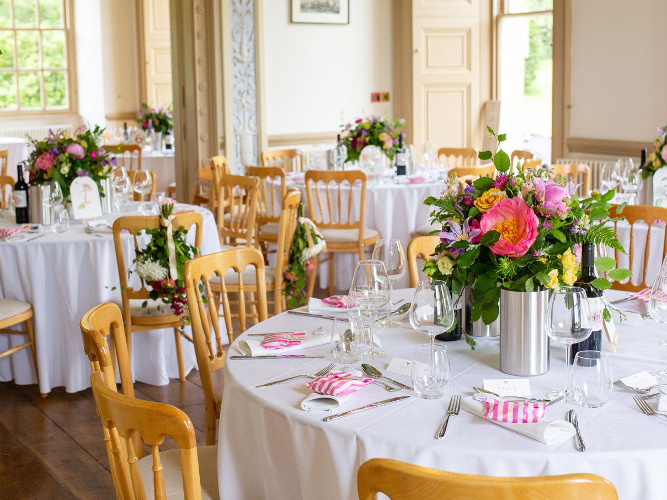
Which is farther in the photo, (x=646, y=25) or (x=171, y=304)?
(x=646, y=25)

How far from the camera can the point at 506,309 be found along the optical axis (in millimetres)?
2366

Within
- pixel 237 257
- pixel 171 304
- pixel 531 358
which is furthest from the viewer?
pixel 171 304

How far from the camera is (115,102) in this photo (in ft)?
38.8

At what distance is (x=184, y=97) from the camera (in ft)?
27.6

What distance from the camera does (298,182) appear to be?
660cm

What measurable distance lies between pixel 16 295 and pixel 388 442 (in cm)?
313

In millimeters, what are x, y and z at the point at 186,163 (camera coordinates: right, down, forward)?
(-1376, -812, 8491)

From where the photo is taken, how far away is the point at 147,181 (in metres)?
5.24

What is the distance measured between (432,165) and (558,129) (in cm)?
145

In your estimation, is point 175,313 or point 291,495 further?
point 175,313

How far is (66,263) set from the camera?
4491 millimetres

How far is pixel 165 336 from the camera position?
15.6ft

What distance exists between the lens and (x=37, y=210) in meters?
4.87

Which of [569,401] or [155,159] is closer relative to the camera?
[569,401]

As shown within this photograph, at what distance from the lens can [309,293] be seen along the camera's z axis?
227 inches

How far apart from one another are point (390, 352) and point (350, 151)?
172 inches

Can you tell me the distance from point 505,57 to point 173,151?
11.4ft

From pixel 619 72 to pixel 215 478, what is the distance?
19.5ft

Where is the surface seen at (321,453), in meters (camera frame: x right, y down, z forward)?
(-0.03, 0.45, 2.03)

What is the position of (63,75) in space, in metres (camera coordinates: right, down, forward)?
(-3.53, -2.28, 11.80)

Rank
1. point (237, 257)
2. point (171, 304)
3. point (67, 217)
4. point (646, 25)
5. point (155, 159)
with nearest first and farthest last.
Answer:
point (237, 257) < point (171, 304) < point (67, 217) < point (646, 25) < point (155, 159)

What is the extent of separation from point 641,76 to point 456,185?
5.29 meters
